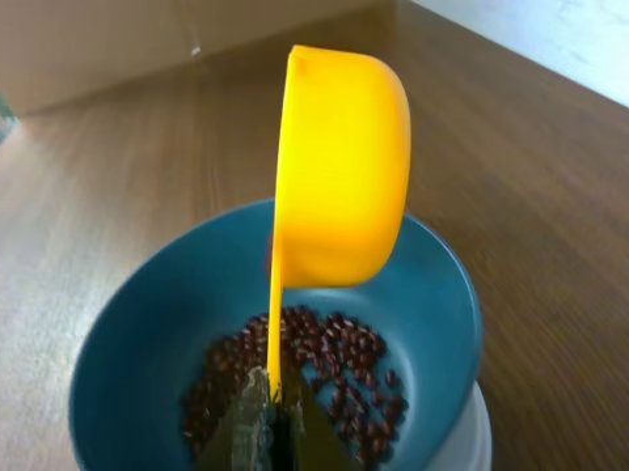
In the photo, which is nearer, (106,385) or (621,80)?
(106,385)

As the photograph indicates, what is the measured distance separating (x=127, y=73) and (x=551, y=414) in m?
0.909

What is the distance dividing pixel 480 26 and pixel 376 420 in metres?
0.615

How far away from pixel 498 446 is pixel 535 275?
124mm

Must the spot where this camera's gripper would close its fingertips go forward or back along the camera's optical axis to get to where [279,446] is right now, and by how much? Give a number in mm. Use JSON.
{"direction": "back", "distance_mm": 22}

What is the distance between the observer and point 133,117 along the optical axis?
2.274ft

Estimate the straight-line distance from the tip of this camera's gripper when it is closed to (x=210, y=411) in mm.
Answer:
136

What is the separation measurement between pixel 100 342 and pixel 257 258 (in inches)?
3.73

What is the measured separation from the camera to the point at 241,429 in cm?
6.5

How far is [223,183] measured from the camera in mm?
469

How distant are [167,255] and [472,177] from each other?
0.283 metres

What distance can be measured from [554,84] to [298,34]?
20.55 inches

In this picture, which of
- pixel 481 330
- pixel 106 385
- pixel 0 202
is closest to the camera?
pixel 481 330

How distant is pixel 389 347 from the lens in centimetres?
22.7

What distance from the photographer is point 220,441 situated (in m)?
0.061

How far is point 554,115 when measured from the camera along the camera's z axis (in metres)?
0.440

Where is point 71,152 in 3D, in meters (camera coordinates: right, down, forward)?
(-0.381, -0.131, 0.637)

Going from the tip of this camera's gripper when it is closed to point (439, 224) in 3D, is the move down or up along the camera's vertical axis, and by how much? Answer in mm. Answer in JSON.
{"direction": "up", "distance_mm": 44}

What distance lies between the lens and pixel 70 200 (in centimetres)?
51.6

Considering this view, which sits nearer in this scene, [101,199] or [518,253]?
[518,253]

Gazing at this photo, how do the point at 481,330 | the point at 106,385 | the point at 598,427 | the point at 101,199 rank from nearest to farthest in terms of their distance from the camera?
the point at 481,330, the point at 106,385, the point at 598,427, the point at 101,199

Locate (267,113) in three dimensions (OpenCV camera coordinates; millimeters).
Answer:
(-65, -171, 589)

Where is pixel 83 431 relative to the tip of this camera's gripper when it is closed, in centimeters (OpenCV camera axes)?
(-8.1, 4.0, 6.1)

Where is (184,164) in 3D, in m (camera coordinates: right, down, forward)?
(-0.165, -0.090, 0.525)

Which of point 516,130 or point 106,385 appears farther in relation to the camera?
point 516,130

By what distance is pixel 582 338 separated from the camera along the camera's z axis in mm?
258

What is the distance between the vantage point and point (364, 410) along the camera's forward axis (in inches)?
8.10
